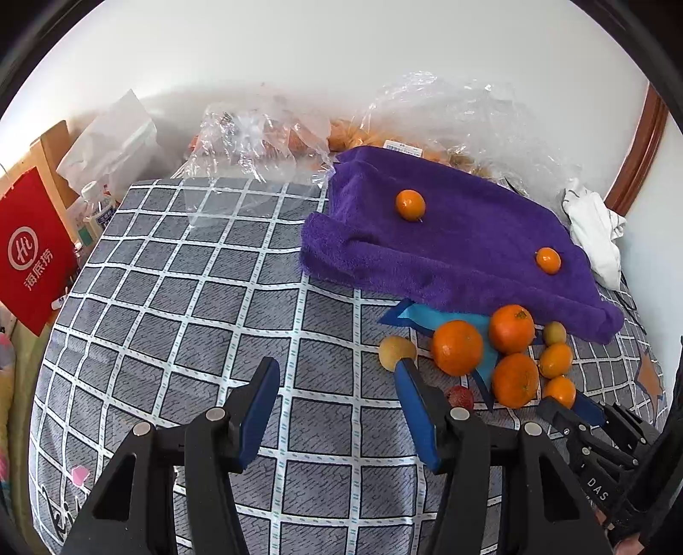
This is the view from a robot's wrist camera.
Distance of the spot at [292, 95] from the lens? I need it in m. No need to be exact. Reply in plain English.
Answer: Close to 0.35 m.
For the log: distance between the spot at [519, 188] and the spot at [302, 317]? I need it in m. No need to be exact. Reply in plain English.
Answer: I get 0.40 m.
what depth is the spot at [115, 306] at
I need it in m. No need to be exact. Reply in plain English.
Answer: Estimated at 0.16 m.
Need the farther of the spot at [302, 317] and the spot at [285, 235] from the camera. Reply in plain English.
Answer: That's the spot at [285, 235].
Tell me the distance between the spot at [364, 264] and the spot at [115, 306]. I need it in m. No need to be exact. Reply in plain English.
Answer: About 0.21 m.
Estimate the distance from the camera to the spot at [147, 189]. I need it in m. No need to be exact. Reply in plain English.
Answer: Its depth is about 0.24 m.
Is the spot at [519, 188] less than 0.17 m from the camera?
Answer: no
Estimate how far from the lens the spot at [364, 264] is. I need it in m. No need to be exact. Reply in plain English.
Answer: It's about 0.18 m away.
